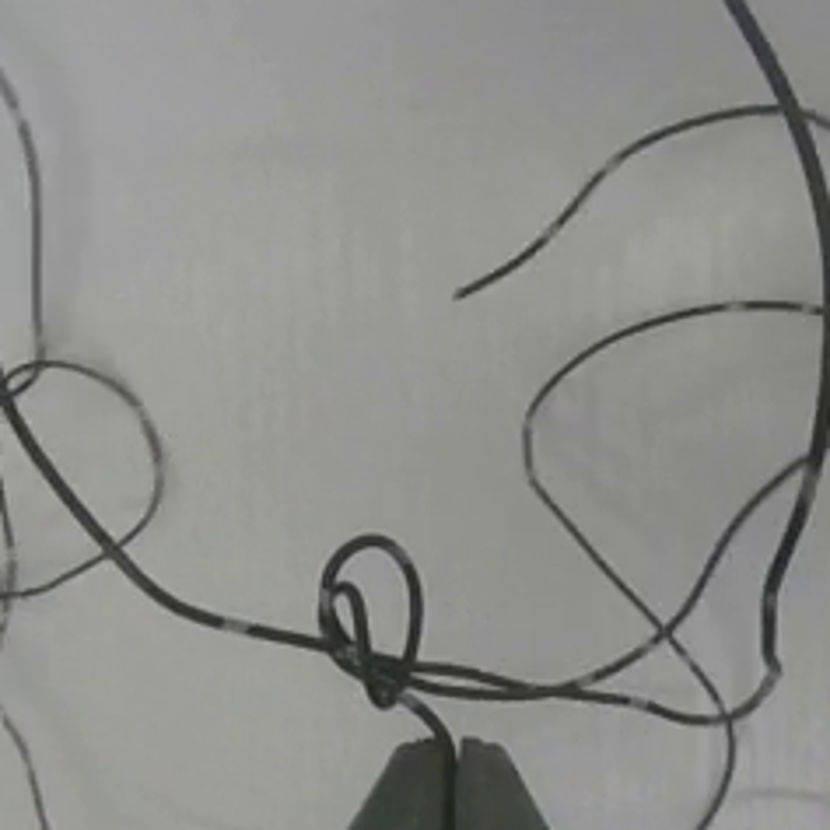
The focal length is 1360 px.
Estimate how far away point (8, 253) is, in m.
0.314
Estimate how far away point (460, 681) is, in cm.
31.1
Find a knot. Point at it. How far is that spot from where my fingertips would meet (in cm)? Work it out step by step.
Where the fingertips would meet: at (451, 762), depth ≈ 14.9 cm
Knot: at (348, 621), depth ≈ 31.4 cm
Ahead = object depth - fingertip depth = 31.4 - 14.9 = 16.5 cm
Right of the fingertips ≈ -2.5 cm
Down from the fingertips ≈ -1.3 cm
Straight-line distance = sqrt(ahead^2 + right^2 + down^2) = sqrt(16.5^2 + (-2.5)^2 + (-1.3)^2) = 16.7 cm
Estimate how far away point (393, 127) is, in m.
0.286
